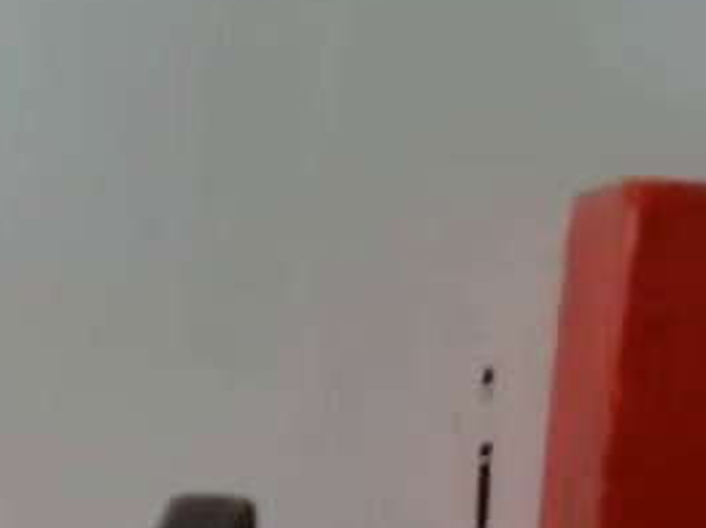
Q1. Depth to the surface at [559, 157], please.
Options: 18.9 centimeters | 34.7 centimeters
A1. 18.9 centimeters

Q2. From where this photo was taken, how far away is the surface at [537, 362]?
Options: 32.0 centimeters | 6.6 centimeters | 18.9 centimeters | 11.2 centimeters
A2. 18.9 centimeters

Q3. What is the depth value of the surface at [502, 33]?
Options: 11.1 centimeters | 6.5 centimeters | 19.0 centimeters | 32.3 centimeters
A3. 19.0 centimeters

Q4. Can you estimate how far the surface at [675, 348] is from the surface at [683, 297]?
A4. 0.4 centimeters

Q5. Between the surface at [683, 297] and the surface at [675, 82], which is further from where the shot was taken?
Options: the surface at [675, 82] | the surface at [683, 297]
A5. the surface at [675, 82]

